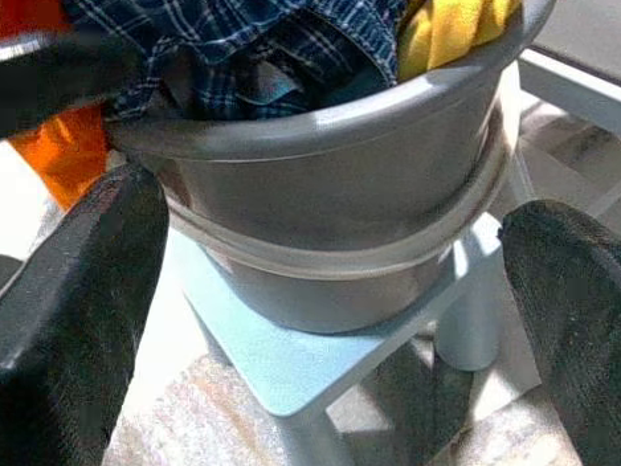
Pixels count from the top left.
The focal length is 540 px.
Question: If you measured from the camera, would point (x=318, y=184) or point (x=106, y=281) be closer?
Answer: point (x=106, y=281)

Question: i need the depth for point (x=80, y=147)
[m] Number only.
Answer: 0.242

Question: How much is the distance from point (x=330, y=81) to point (x=106, y=281), in m? Number only.
Answer: 0.203

Question: I want to know how far point (x=98, y=90) is from the camera. [m] Number only.
Answer: 0.210

Question: Which is nearer to us in this shot, point (x=360, y=407) or point (x=266, y=306)?
Answer: point (x=266, y=306)

Question: What's the camera's distance to point (x=330, y=81), in m? Number only.
Answer: 0.254

Question: Estimate the true distance between point (x=360, y=407) and point (x=318, y=184). [m] Number only.
Answer: 0.587

